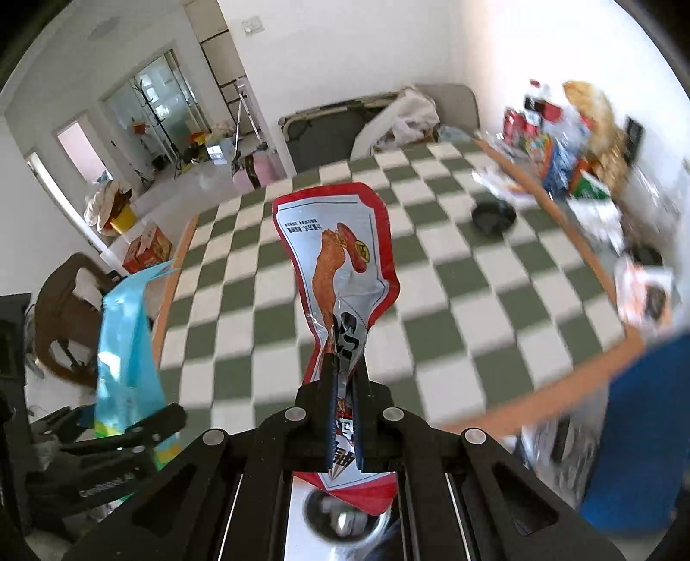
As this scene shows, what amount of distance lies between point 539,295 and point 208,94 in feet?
14.162

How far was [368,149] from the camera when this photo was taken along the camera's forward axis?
1.118m

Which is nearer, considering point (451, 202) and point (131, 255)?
point (451, 202)

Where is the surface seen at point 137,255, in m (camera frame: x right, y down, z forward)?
(-1.735, -0.322, 1.730)

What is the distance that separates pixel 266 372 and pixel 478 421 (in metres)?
0.297

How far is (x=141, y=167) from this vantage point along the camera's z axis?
3.353m

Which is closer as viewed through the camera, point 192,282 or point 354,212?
point 354,212

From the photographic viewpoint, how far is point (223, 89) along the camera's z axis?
8.807ft

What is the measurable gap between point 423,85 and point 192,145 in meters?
3.799

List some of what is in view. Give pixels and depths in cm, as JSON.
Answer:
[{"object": "black round lid", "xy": [494, 215], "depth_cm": 45.1}]

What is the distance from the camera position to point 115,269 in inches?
74.20

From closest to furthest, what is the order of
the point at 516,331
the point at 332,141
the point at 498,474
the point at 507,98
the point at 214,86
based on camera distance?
the point at 498,474, the point at 516,331, the point at 507,98, the point at 332,141, the point at 214,86

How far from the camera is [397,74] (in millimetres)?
958

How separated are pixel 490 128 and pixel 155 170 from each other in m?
5.351

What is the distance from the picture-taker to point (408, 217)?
491 mm

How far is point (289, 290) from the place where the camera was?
44.6cm

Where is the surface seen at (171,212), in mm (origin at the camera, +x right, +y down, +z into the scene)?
(-1972, -920, 2486)

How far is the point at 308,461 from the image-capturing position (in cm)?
6.3
